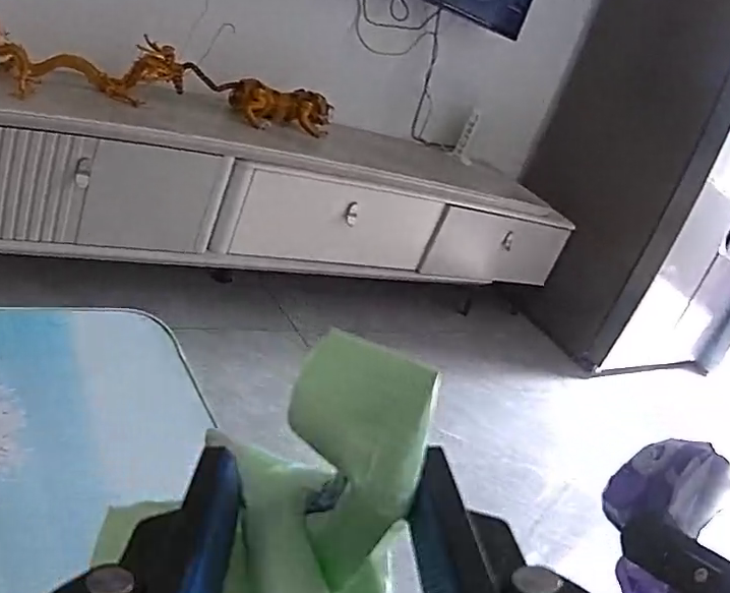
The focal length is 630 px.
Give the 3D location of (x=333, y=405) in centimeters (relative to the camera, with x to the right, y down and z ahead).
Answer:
(-0.6, 2.0, 11.2)

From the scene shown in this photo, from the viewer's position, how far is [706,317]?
7.239ft

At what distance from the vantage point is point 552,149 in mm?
2063

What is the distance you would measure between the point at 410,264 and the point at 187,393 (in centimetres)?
127.1

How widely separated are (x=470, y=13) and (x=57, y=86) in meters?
1.063

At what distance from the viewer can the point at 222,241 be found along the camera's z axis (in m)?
1.336

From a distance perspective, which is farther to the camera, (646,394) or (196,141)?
(646,394)

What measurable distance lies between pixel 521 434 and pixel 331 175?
0.764m

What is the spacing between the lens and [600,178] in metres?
1.905

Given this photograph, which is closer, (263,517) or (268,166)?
(263,517)

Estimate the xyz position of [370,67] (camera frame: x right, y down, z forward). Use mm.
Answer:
(20, -610, 1593)

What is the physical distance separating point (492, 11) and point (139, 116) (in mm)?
1015

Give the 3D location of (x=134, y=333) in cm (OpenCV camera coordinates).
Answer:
(-18.0, 2.9, 46.7)

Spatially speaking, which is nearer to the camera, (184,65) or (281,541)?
(281,541)

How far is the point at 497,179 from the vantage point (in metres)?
1.896

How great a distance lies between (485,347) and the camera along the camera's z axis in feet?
5.949

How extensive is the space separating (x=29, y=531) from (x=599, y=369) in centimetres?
188.4

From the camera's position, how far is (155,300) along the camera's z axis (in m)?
1.347

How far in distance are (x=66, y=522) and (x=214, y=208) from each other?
102.8 cm

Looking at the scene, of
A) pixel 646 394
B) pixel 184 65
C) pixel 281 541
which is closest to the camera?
pixel 281 541

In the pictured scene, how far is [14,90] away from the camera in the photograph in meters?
0.993

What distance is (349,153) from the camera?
1.455 m

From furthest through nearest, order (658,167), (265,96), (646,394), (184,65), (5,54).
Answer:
1. (646,394)
2. (658,167)
3. (265,96)
4. (184,65)
5. (5,54)
